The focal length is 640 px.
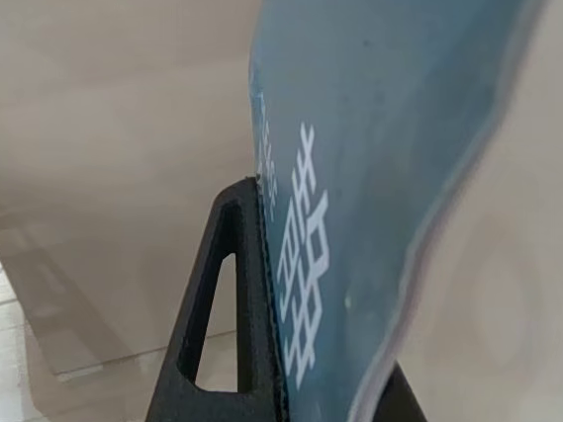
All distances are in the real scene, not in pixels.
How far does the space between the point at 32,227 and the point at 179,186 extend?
0.672 ft

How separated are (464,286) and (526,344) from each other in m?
0.063

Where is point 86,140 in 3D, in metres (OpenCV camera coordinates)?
(-0.240, -0.086, 0.762)

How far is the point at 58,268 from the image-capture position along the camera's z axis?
0.878 meters

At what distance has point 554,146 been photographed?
0.363m

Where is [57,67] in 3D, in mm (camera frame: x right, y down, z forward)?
(-249, -159, 686)

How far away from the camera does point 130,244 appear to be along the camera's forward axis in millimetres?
904

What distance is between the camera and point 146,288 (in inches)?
38.50

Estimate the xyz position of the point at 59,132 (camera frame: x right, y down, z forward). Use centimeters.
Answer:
(-26.6, -9.4, 73.8)

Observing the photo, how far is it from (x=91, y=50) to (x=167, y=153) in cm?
17.8

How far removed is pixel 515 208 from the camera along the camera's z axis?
407mm

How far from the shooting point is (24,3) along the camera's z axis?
627 mm

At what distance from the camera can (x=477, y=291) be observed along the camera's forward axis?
46.3 cm

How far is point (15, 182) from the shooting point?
75.7 cm

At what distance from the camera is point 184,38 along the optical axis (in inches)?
28.69
